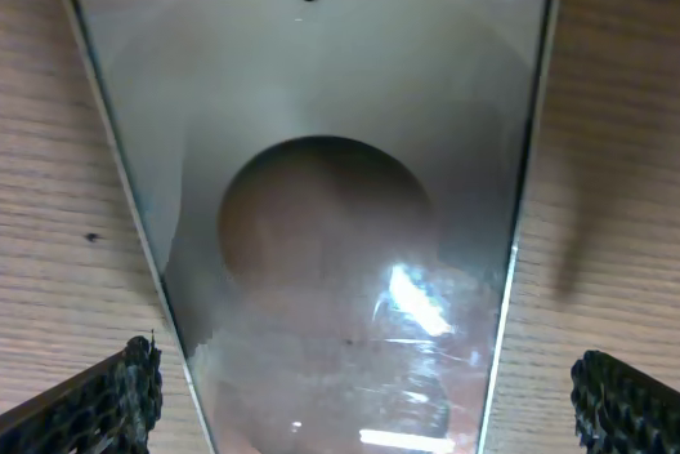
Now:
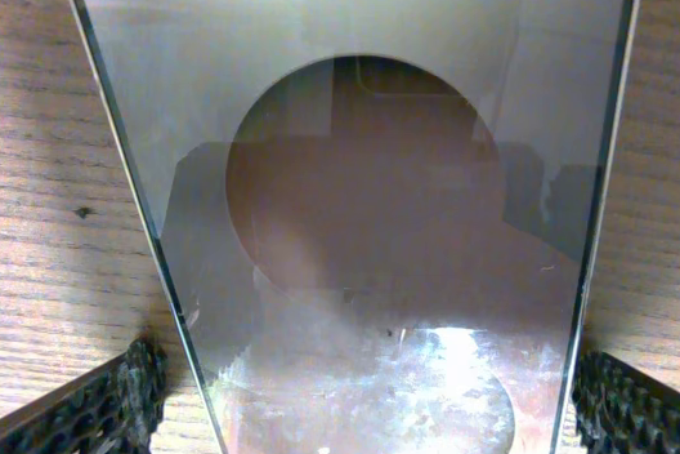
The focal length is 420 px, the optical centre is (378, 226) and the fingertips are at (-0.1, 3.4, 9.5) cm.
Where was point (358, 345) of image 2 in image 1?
[323, 351]
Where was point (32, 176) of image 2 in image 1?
[48, 207]
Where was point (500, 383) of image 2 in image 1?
[438, 381]
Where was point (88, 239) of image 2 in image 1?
[95, 258]
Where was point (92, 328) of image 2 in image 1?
[96, 330]
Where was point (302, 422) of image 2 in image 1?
[275, 411]
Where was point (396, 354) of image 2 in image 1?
[354, 358]
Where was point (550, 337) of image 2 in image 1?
[477, 347]
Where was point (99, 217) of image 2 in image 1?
[106, 241]
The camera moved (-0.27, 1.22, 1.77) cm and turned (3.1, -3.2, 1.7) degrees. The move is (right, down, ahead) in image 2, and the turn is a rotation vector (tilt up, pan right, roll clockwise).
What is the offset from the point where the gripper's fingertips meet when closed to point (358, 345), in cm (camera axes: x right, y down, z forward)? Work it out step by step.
Match in image 1: (323, 351)
Lens distortion: small
Without the rotation = (323, 351) rotated by (-3.1, 3.2, -1.7) degrees = (350, 377)
Disparity in y = 377 - 345 = 32 px
Pixels from centre = 377 - 226 = 151 px
Depth = (focal length * move down - pixels from centre * move ahead) / disparity = (420 * 1.22 - 151 * 1.77) / 32 = (512.4 - 267.27) / 32 = 245.13 / 32 = 7.7 cm
Right of the camera = (x - centre x) * depth / focal length = (358 - 378) * 7.7 / 420 = -0.4 cm
Down from the camera = (y - centre y) * depth / focal length = (345 - 226) * 7.7 / 420 = 2.2 cm
From the fingertips = (right, down, depth) - fingertips = (-0.4, 2.2, 7.7) - (-0.1, 3.4, 9.5) = (-0.3, -1.2, -1.8) cm
Between the fingers? no
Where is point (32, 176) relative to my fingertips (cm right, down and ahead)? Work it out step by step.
Match in image 1: (48, 207)
Lens distortion: small
Without the rotation = (48, 207) rotated by (-3.1, 3.2, -1.7) degrees = (84, 239)
Disparity in y = 239 - 176 = 63 px
Pixels from centre = 239 - 226 = 13 px
Depth = (focal length * move down - pixels from centre * move ahead) / disparity = (420 * 1.22 - 13 * 1.77) / 63 = (512.4 - 23.01) / 63 = 489.39 / 63 = 7.8 cm
Right of the camera = (x - centre x) * depth / focal length = (32 - 378) * 7.8 / 420 = -6.4 cm
Down from the camera = (y - centre y) * depth / focal length = (176 - 226) * 7.8 / 420 = -0.9 cm
From the fingertips = (right, down, depth) - fingertips = (-6.4, -0.9, 7.8) - (-0.1, 3.4, 9.5) = (-6.3, -4.3, -1.7) cm
Between the fingers? no
